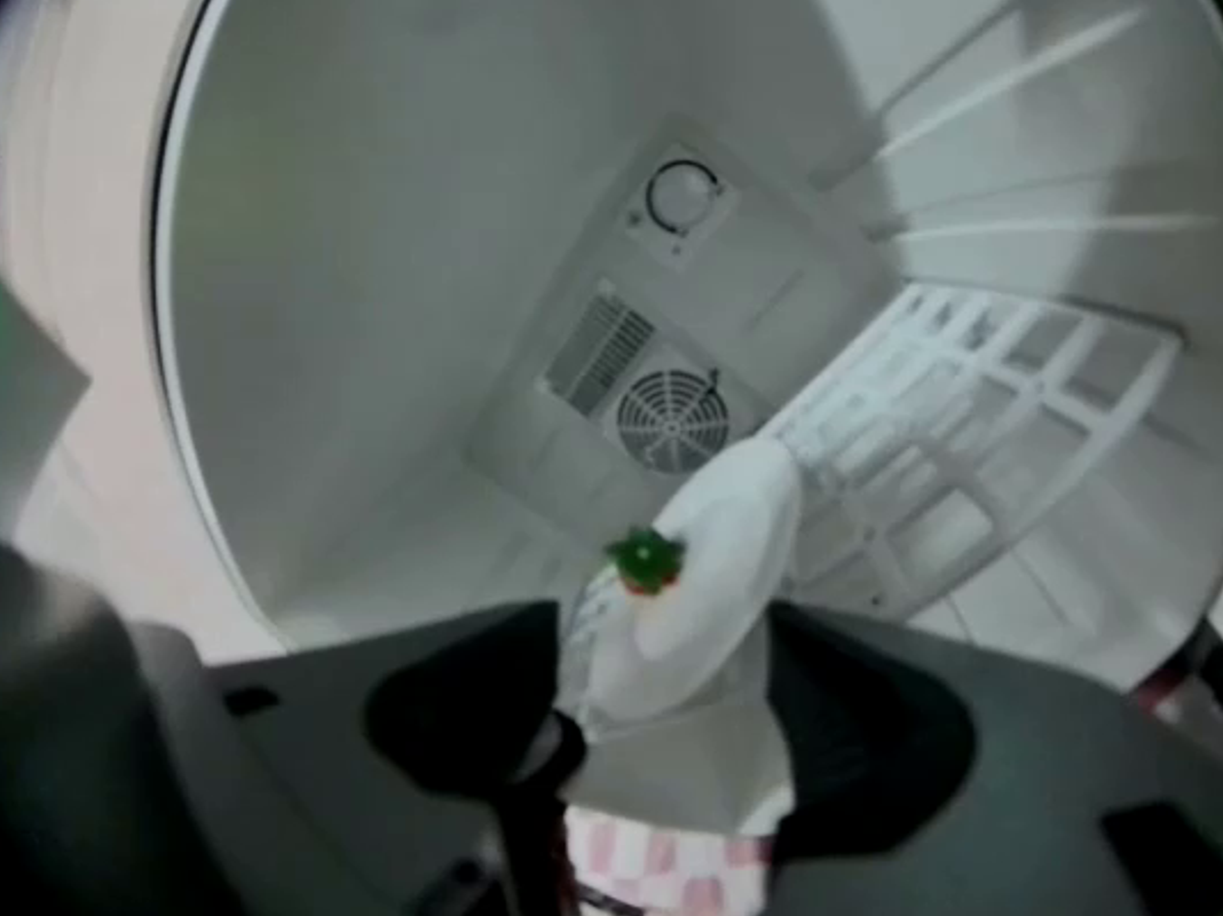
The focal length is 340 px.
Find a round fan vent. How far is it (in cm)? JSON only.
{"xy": [667, 413], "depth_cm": 23.9}
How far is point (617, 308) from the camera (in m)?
0.22
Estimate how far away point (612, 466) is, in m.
0.28
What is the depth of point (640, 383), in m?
0.24
